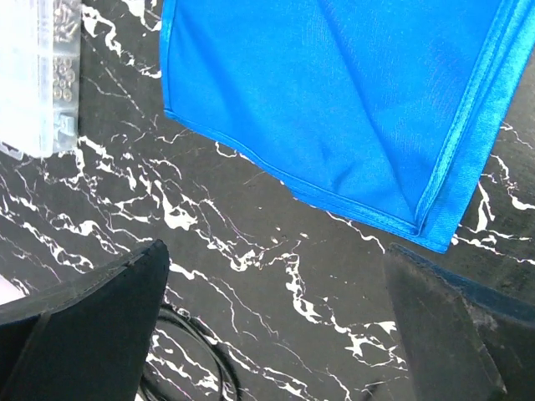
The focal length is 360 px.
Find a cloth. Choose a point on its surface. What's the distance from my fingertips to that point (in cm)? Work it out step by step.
Where the fingertips would meet: pixel (274, 246), depth ≈ 14.9 cm
Cloth: pixel (352, 89), depth ≈ 24.5 cm
Forward = object depth - fingertip depth = 24.5 - 14.9 = 9.6 cm
Right of the fingertips ≈ 5.1 cm
Down from the fingertips ≈ -9.5 cm
Distance = √(forward² + right² + down²) = √(9.6² + 5.1² + (-9.5)²) = 14.4 cm
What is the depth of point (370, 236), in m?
0.269
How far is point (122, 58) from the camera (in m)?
0.329
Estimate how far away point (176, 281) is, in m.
0.371
